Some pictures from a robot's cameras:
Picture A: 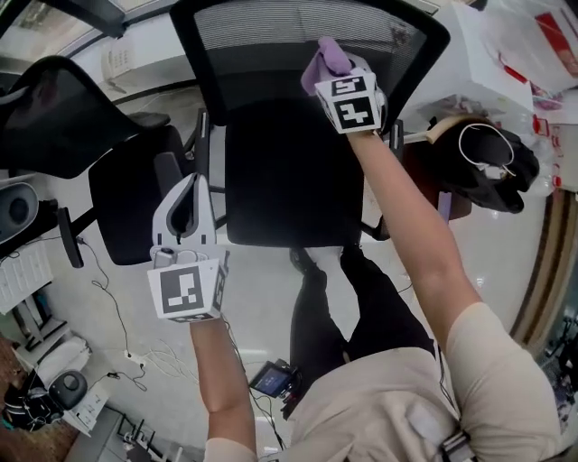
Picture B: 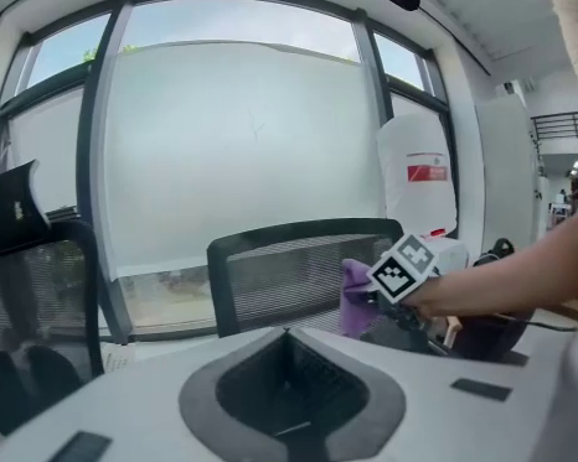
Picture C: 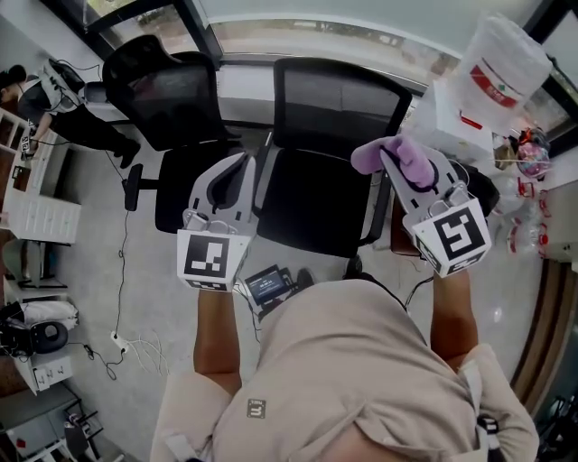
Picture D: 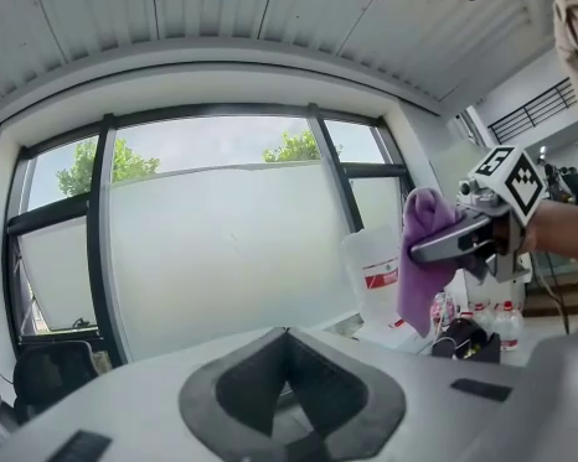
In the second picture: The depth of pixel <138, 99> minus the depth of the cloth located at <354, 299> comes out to 12.4 inches.
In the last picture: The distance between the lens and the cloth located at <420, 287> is 7.9 inches.
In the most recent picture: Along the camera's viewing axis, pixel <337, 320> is 49.2 inches out.
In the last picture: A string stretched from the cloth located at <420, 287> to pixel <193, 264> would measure 44.3 inches.
